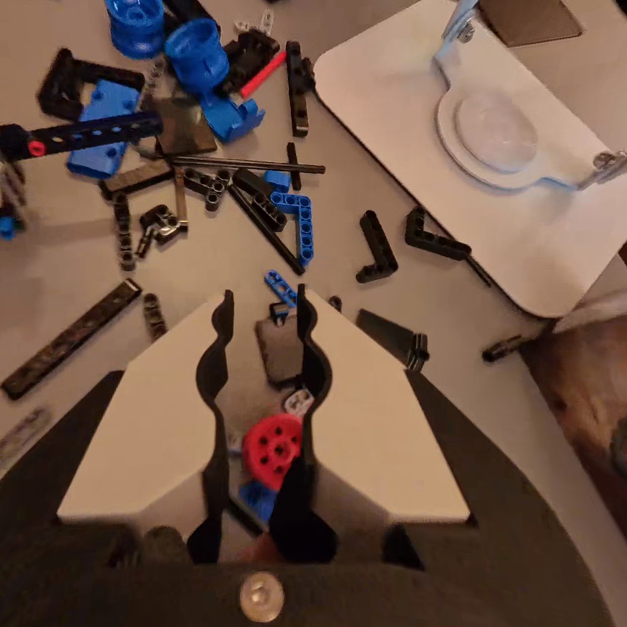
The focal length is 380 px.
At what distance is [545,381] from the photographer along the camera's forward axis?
0.232 m

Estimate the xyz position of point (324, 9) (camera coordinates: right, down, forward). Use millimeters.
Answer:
(4, -214, 286)

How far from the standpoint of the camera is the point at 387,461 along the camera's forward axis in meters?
0.073

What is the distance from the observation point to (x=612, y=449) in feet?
0.690

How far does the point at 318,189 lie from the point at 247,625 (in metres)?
0.220

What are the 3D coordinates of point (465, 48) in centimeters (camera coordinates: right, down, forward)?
(10.6, -19.3, 30.8)

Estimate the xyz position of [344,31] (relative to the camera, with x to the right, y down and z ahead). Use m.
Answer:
(0.017, -0.198, 0.285)

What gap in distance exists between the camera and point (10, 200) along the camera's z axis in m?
0.132

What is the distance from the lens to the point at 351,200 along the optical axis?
23.9 centimetres

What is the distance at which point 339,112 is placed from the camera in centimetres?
25.5

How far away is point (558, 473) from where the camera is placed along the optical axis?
0.223 meters

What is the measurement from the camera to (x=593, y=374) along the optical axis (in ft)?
0.678

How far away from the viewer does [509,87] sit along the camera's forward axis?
0.312 meters

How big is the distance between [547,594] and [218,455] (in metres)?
0.053
